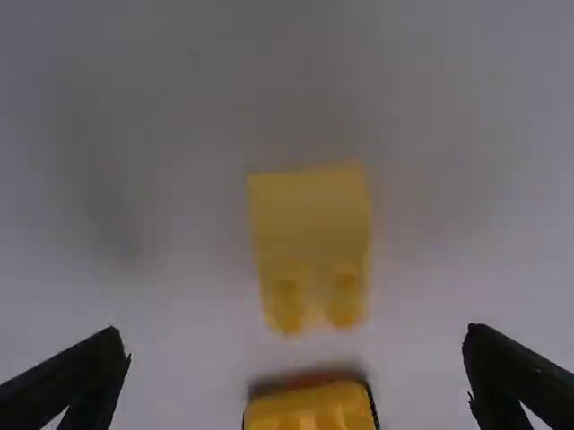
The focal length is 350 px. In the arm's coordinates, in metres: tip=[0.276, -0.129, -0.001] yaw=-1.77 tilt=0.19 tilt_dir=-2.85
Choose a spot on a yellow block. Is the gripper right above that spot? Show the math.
Yellow block: at (309, 242)
Where the gripper would land: (287, 267)
Offset right in the image ≈ 0.006 m
Offset up in the image ≈ 0.016 m
Image right, in the arm's axes = (cos(yaw), sin(yaw)) = (cos(-1.77), sin(-1.77)) = (-0.198, -0.980)
Image up, in the arm's axes = (-sin(yaw), cos(yaw)) = (0.980, -0.198)
Move = offset right * image right + offset up * image up = 0.006 * (-0.198, -0.980) + 0.016 * (0.980, -0.198) = (0.014, -0.009) m
Goal = tip + move = (0.276, -0.129) + (0.014, -0.009) = (0.290, -0.138) m
Length of the move = sqrt(0.014^2 + (-0.009)^2) = 0.017 m
Lined up (within 0.02 m)? 0.017 < 0.02, so yes
